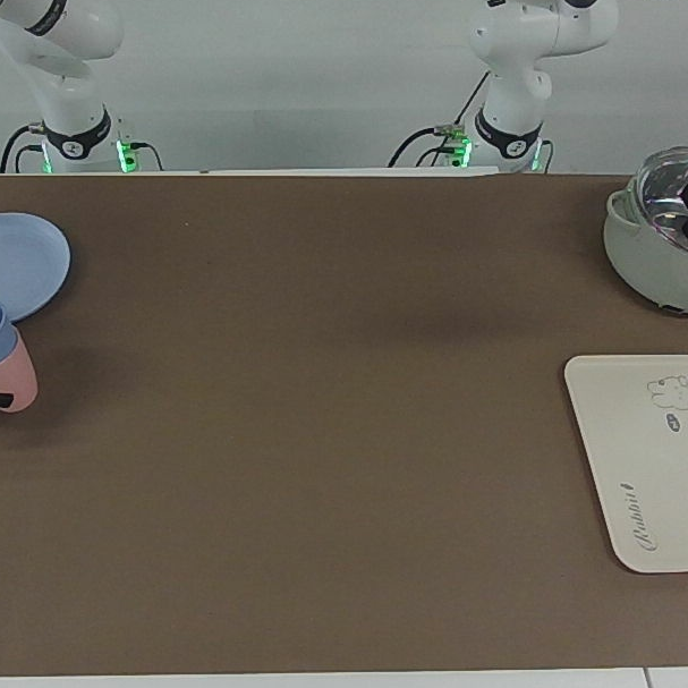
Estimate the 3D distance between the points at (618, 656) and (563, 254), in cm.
60.7
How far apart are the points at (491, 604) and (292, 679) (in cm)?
25.0
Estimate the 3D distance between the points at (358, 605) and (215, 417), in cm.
30.9
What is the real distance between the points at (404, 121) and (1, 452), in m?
1.427
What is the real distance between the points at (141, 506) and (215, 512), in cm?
9.7
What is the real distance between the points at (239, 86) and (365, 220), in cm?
81.9
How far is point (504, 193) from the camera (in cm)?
122.9
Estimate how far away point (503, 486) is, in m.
0.919
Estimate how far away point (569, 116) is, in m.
1.949
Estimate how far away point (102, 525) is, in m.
0.878
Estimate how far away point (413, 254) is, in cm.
114.6
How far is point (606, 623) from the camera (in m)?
0.819
